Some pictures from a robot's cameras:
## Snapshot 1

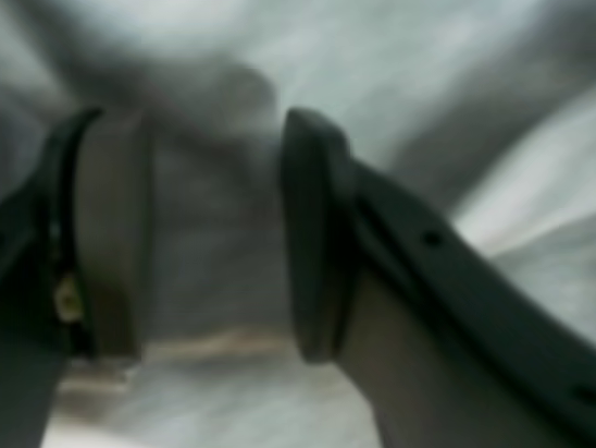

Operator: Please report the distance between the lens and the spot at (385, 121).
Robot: around 4.6 in
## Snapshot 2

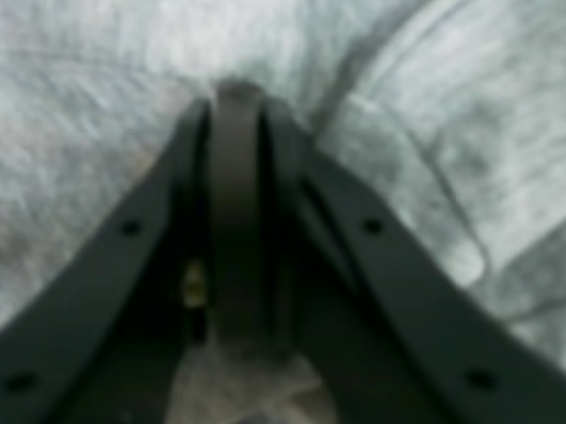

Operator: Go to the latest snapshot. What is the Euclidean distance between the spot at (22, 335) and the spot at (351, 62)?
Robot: around 3.0 in
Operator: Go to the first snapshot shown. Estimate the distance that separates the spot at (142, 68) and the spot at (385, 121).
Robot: around 1.9 in
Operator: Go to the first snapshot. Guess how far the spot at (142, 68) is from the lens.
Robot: around 4.4 in
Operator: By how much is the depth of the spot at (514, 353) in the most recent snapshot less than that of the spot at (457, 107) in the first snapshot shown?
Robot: 2.1 in
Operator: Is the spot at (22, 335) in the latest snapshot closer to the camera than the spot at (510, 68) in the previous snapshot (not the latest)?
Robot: yep
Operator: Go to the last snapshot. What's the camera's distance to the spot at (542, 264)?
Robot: around 4.4 in
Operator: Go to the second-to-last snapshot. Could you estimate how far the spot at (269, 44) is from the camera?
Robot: around 4.5 in
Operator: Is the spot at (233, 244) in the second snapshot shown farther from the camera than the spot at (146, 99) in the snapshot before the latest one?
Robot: nope
